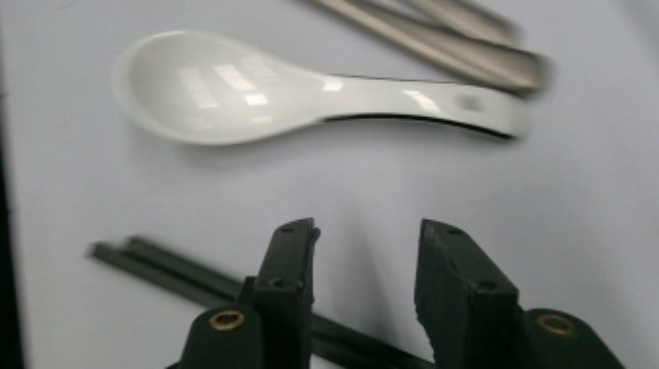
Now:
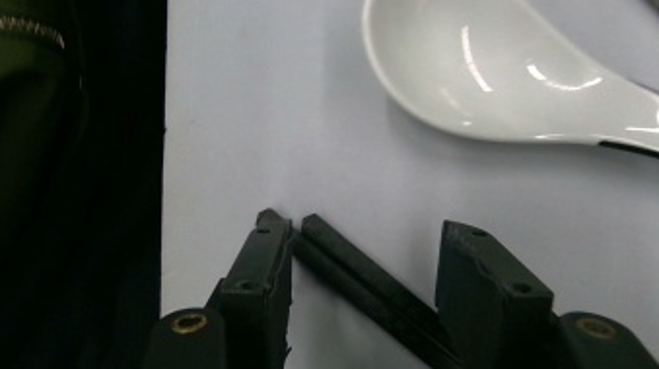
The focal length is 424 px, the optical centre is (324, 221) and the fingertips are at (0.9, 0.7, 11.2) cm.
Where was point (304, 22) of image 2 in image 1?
[105, 104]
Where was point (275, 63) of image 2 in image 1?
[90, 137]
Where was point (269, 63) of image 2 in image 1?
[86, 139]
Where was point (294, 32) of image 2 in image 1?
[99, 113]
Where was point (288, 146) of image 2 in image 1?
[111, 193]
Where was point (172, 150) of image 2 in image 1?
[24, 222]
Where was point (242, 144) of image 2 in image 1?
[76, 201]
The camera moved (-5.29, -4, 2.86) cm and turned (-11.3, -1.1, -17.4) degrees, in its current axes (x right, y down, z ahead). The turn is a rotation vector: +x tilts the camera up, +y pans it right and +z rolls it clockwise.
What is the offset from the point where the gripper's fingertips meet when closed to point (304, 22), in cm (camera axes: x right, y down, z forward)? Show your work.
Same point in image 1: (105, 104)
Lens distortion: small
With the camera's turn undone = (105, 104) rotated by (11.3, 1.1, 17.4) degrees = (157, -56)
Parallax in x = 157 - 304 = -147 px
Pixels from centre = 157 - 324 = -167 px
Depth = (focal length * move right - pixels from centre * move ahead) / parallax = (424 * (-5.29) - (-167) * 2.86) / (-147) = (-2242.96 - (-477.62)) / (-147) = -1765.34 / (-147) = 12.0 cm
Right of the camera = (x - centre x) * depth / focal length = (304 - 324) * 12.0 / 424 = -0.6 cm
Down from the camera = (y - centre y) * depth / focal length = (22 - 221) * 12.0 / 424 = -5.6 cm
Offset = (right, down, depth) - fingertips = (-0.6, -5.6, 12.0) - (0.9, 0.7, 11.2) = (-1.5, -6.3, 0.8) cm
Between the fingers? no
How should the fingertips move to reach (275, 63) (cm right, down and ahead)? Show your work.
Same point in image 1: (90, 137)
Lens distortion: small
With the camera's turn undone = (90, 137) rotated by (11.3, 1.1, 17.4) degrees = (134, -24)
Parallax in x = 134 - 275 = -141 px
Pixels from centre = 134 - 324 = -190 px
Depth = (focal length * move right - pixels from centre * move ahead) / parallax = (424 * (-5.29) - (-190) * 2.86) / (-141) = (-2242.96 - (-543.4)) / (-141) = -1699.56 / (-141) = 12.1 cm
Right of the camera = (x - centre x) * depth / focal length = (275 - 324) * 12.1 / 424 = -1.4 cm
Down from the camera = (y - centre y) * depth / focal length = (63 - 221) * 12.1 / 424 = -4.5 cm
Offset = (right, down, depth) - fingertips = (-1.4, -4.5, 12.1) - (0.9, 0.7, 11.2) = (-2.3, -5.2, 0.9) cm
Between the fingers? no
